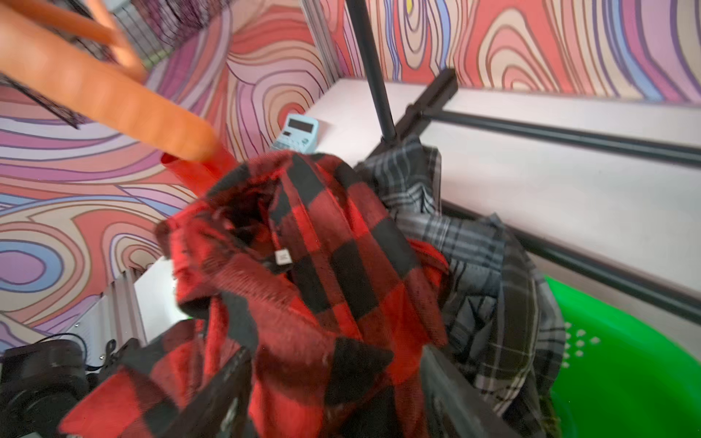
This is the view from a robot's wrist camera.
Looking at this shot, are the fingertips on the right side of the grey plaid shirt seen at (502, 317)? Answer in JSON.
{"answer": false}

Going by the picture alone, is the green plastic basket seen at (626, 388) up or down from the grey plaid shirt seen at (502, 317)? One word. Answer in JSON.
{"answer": "down"}

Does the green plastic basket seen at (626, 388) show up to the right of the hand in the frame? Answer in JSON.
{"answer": true}

